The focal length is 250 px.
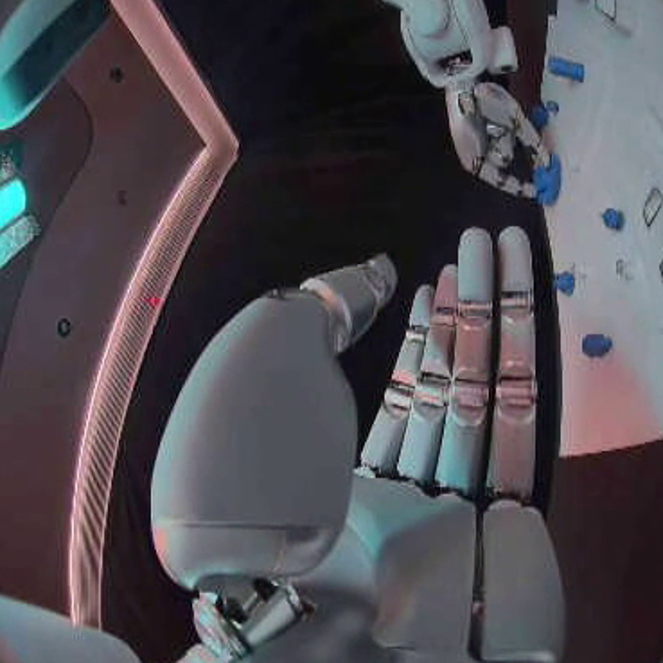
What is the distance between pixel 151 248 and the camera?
83.2 cm

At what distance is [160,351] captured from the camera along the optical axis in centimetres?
75.4

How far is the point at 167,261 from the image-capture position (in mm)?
887

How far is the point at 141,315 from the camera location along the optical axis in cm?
75.7

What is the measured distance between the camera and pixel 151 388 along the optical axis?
69.9 cm

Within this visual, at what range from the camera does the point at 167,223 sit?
0.909 metres

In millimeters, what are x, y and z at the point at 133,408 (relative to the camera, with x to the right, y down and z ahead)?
(-690, 210, 684)

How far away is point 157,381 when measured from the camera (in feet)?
2.309

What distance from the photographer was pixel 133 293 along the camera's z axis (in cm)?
74.7

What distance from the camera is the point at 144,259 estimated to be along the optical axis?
802 mm
